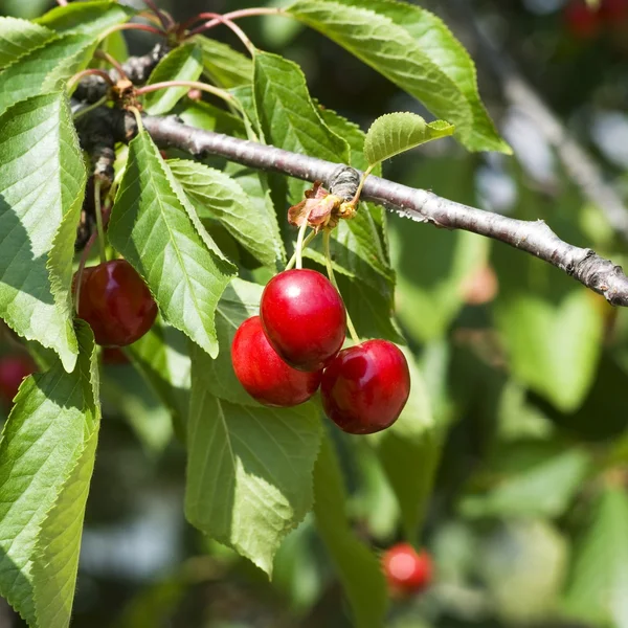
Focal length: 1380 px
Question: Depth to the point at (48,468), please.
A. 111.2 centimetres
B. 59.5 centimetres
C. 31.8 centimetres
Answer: C

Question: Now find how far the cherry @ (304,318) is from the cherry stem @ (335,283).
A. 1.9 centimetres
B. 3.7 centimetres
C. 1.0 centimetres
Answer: B

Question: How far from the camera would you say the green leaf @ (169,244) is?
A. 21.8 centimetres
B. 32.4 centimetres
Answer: B

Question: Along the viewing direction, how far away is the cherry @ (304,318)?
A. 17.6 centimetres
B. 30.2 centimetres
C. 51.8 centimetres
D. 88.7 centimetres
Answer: B

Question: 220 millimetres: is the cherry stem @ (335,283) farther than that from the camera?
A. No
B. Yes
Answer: B

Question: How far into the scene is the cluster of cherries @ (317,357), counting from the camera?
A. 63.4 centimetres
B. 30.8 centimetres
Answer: B

